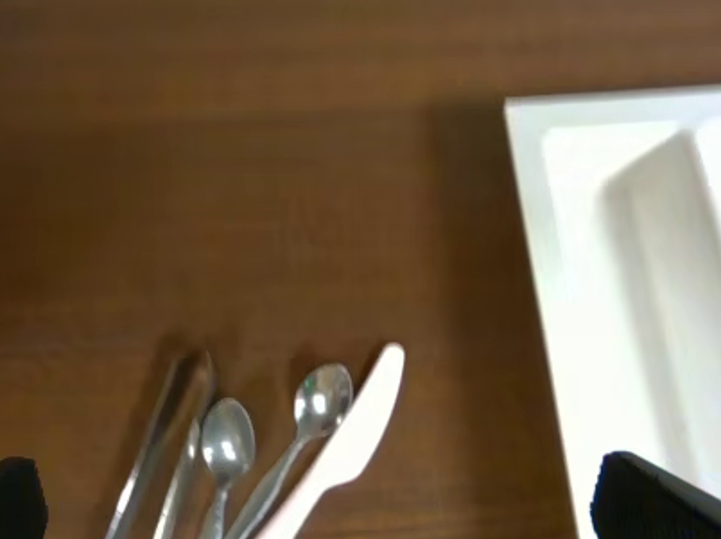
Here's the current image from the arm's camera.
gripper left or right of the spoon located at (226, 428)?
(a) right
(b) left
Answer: (a)
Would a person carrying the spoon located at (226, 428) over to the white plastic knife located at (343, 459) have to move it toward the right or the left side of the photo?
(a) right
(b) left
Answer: (a)
